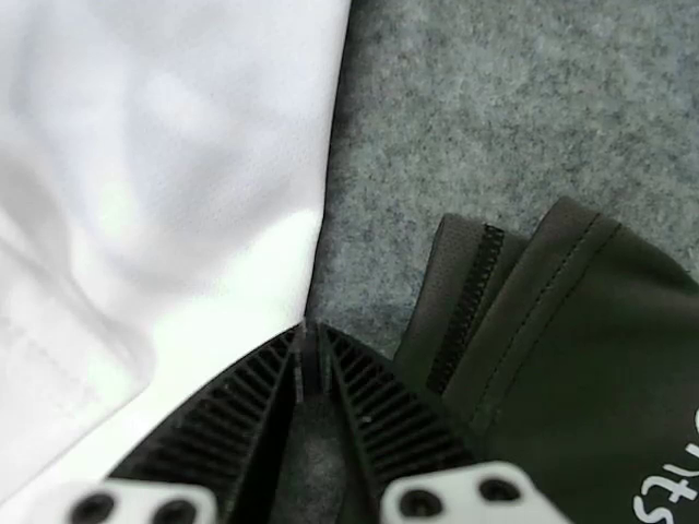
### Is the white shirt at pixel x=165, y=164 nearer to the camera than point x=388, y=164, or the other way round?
white shirt at pixel x=165, y=164

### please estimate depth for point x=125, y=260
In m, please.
0.129

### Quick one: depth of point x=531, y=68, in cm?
15.1

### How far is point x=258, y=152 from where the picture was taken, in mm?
131

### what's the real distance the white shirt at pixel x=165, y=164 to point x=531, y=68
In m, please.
0.111

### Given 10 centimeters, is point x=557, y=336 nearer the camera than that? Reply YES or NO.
NO

